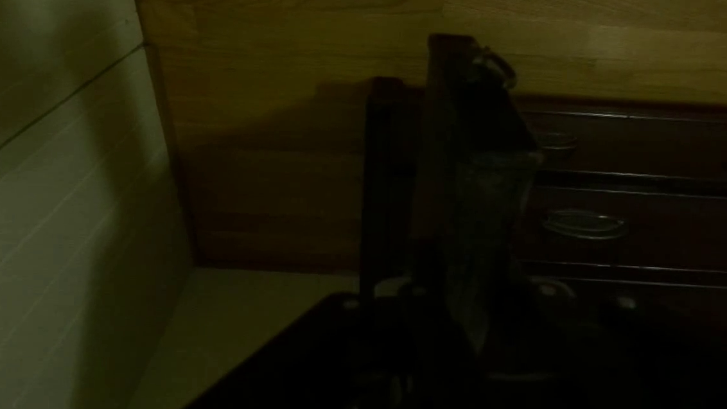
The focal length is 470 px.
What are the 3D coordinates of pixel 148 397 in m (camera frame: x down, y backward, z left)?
(0.382, -0.936, 0.426)

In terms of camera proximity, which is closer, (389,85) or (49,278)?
(49,278)

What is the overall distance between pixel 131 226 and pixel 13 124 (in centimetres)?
32.1

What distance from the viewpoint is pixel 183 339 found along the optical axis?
3.429 feet

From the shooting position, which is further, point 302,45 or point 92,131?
point 302,45

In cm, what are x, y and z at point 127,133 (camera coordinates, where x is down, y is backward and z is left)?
(-12.9, -86.2, 42.6)

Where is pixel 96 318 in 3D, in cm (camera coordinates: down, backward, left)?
(19.3, -80.7, 45.3)

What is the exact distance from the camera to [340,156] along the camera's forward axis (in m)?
1.014

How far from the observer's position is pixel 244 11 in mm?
849

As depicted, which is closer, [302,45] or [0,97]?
[0,97]

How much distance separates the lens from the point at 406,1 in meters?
0.823

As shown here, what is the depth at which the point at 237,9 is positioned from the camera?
2.783ft

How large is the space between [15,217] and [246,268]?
0.637 meters

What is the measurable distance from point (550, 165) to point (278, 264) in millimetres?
776

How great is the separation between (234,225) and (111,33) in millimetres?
493

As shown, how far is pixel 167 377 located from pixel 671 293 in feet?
2.996

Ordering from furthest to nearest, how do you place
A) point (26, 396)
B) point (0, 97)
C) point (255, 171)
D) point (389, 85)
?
1. point (255, 171)
2. point (389, 85)
3. point (26, 396)
4. point (0, 97)

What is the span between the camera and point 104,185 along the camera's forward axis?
0.805 m

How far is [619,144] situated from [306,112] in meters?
0.569

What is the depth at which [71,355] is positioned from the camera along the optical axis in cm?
74.7

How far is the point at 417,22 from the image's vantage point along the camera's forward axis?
84.1cm

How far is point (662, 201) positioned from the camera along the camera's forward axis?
23.20 inches

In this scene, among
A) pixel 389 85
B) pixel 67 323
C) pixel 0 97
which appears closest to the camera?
pixel 0 97
